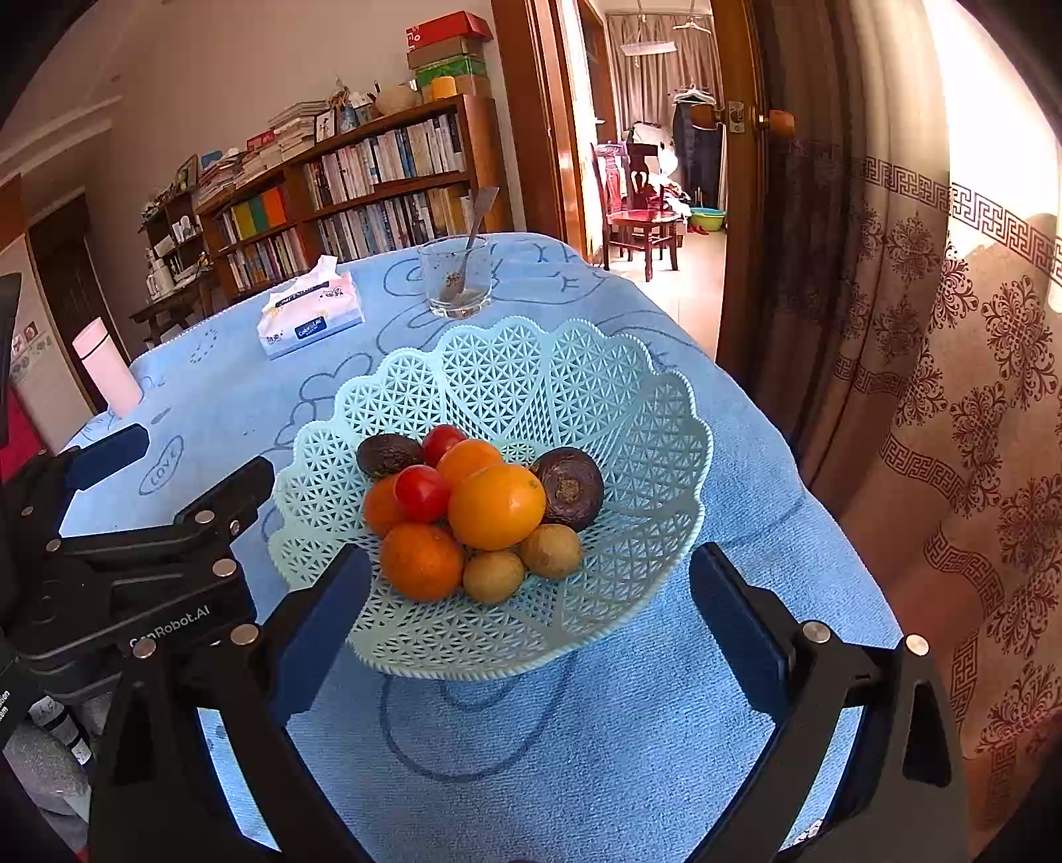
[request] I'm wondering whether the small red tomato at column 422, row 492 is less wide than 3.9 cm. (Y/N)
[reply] Y
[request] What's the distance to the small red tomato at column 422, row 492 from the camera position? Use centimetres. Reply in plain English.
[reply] Depth: 17.3 cm.
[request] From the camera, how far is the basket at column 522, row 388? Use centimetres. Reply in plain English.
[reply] It's roughly 25.9 cm from the lens.
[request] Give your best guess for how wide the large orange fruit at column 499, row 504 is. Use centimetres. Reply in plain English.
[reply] 4.4 cm, roughly.
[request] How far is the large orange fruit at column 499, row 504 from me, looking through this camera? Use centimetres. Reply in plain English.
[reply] About 16.4 cm from the camera.
